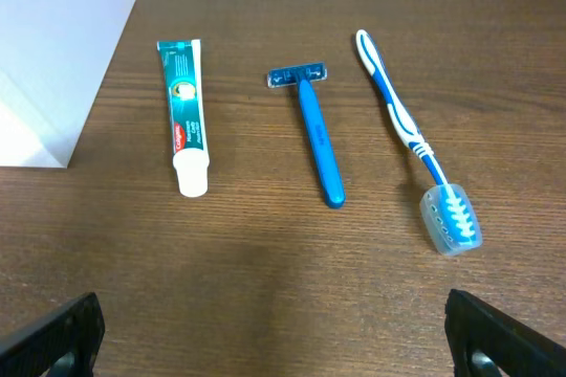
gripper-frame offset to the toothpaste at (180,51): 6.7 cm to the left, 5.8 cm up, 21.1 cm forward
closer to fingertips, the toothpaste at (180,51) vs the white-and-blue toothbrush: white-and-blue toothbrush
